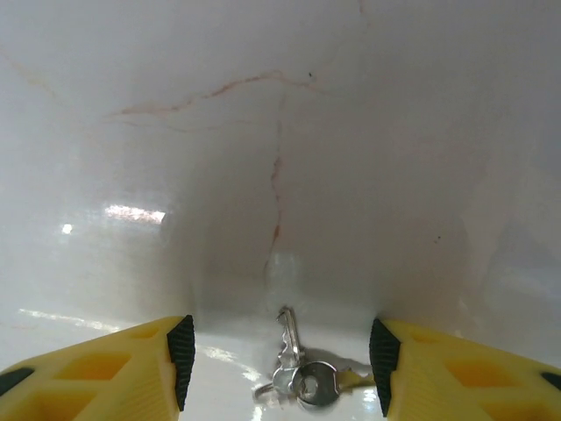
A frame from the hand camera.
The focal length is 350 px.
Input: What distance separates point column 99, row 289 from the key at column 302, row 373 (cm)? Number only.
Output: 6.3
Input: Say how far point column 515, row 40 is from point column 468, row 117. I need it in cm. Number only.
Output: 1.5
Input: Looking at this photo, what's the depth of the key at column 302, row 373 (cm)? Number only.
Output: 9.9
